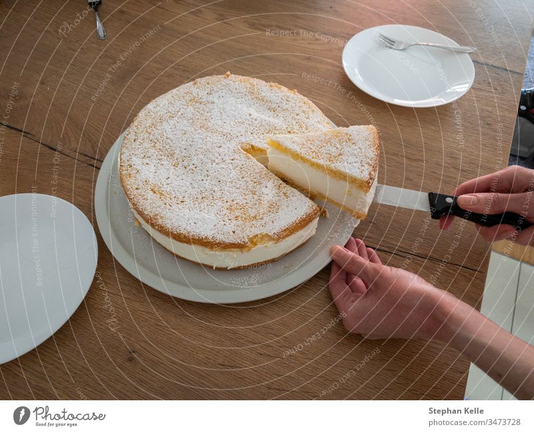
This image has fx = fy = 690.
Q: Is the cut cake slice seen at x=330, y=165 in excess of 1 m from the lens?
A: no
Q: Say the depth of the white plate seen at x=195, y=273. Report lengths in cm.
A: 81.3 cm
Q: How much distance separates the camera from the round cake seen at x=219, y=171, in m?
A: 0.846 m
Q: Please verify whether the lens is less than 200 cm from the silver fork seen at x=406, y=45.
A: yes
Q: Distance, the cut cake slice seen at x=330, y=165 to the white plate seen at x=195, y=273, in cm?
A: 20.6 cm
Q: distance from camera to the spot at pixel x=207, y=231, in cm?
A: 79.3 cm
